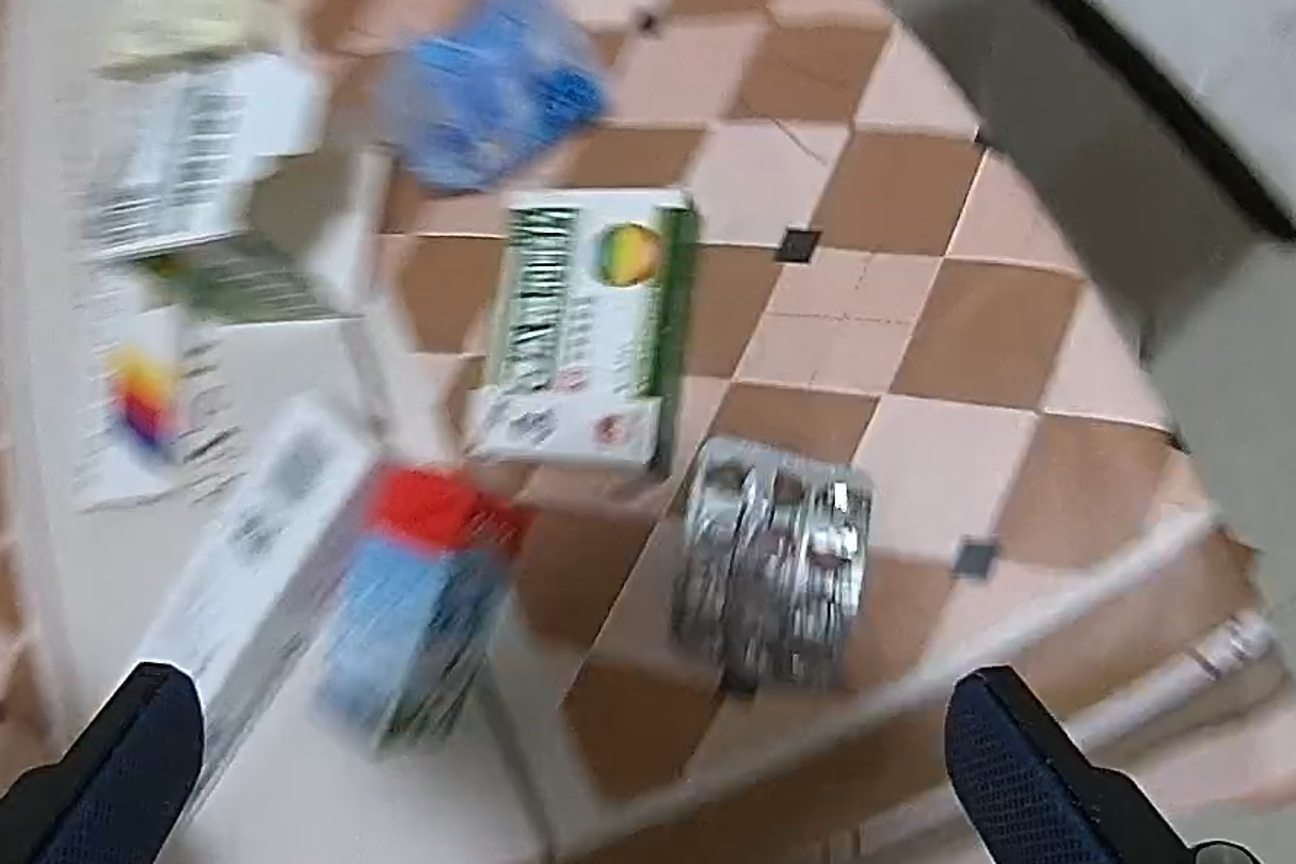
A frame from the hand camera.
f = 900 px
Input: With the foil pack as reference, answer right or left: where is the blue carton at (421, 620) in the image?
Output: left
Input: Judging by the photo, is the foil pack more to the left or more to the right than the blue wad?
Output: right
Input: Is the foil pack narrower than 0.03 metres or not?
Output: nope
